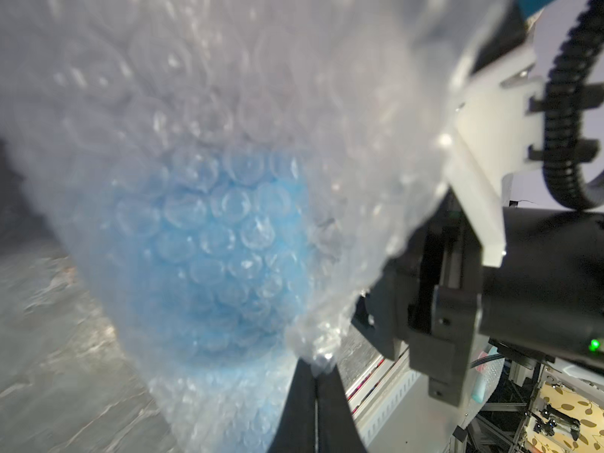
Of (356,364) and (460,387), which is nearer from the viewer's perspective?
(460,387)

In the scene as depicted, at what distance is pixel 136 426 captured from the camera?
15.6 cm

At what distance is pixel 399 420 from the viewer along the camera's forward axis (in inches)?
16.25

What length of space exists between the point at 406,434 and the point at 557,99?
53.8 centimetres

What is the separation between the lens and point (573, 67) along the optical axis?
0.067m

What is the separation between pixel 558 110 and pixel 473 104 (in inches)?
0.87

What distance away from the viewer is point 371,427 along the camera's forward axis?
0.352 m

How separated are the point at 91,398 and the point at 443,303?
0.585 ft

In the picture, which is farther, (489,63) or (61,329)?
(61,329)

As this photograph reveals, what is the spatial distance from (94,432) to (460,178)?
0.214 metres

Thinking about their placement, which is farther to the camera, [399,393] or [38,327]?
[399,393]

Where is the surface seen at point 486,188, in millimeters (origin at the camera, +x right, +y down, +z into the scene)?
(65, -13, 87)

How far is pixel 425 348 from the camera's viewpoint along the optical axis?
9.5cm

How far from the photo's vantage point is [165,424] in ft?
0.546

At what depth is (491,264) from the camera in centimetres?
8.3

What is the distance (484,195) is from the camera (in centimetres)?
8.4

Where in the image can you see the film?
(219,97)

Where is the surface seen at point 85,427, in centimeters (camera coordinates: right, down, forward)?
(-11.5, 10.0, 14.0)

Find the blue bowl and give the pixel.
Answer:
(211, 255)
